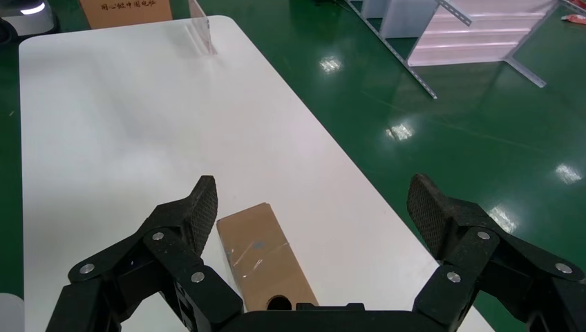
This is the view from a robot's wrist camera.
Measure pixel <145, 158> to the box at <259, 259>, straight line.

About 45.2 cm.

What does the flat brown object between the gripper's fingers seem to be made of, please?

It seems to be made of cardboard.

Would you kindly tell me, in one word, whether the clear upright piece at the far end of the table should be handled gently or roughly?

Gently

What's the range from the camera to pixel <145, 158>?

About 59.0 cm.

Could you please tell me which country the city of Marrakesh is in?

Morocco

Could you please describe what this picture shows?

A black two-fingered gripper is held over a white table with a flat brown object on it, and a shiny green floor is visible around the table.

